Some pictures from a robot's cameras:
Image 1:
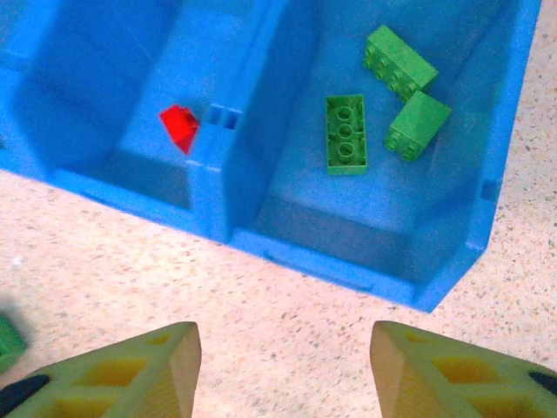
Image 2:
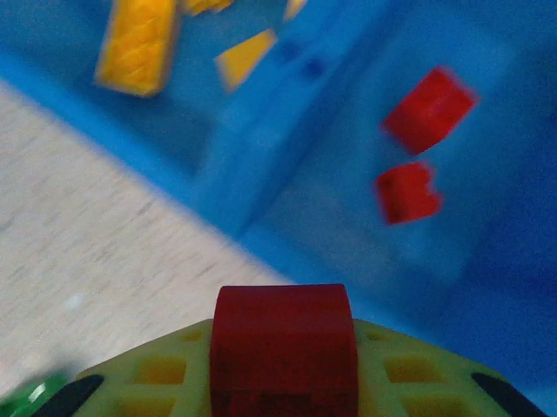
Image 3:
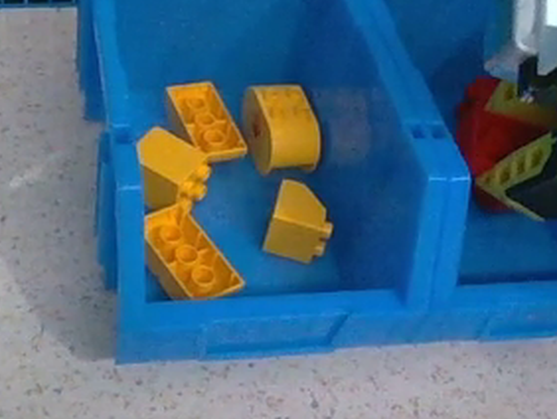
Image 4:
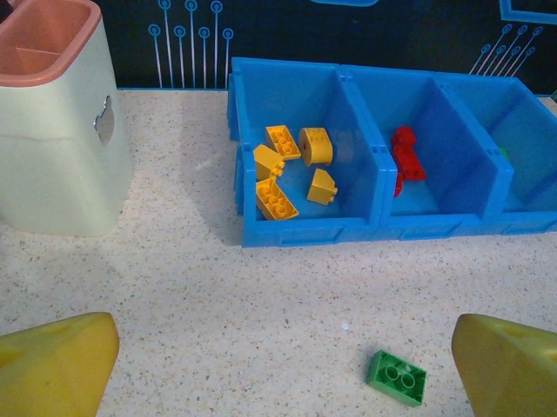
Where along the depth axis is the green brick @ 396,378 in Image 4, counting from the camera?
321 mm
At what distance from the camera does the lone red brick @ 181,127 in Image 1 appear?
286 mm
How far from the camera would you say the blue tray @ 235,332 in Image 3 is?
359 mm
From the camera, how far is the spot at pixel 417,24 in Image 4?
586 mm
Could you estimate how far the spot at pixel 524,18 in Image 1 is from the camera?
191 mm
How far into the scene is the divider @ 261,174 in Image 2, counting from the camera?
120 mm
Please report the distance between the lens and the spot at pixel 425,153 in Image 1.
287 mm
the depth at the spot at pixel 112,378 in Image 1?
72 mm
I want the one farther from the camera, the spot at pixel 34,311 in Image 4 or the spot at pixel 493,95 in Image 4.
The spot at pixel 493,95 in Image 4
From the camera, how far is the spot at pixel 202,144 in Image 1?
193 mm
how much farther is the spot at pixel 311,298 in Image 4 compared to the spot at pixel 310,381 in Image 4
52 mm
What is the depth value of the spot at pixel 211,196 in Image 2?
142 mm
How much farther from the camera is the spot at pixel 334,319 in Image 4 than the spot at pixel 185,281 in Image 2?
156 mm
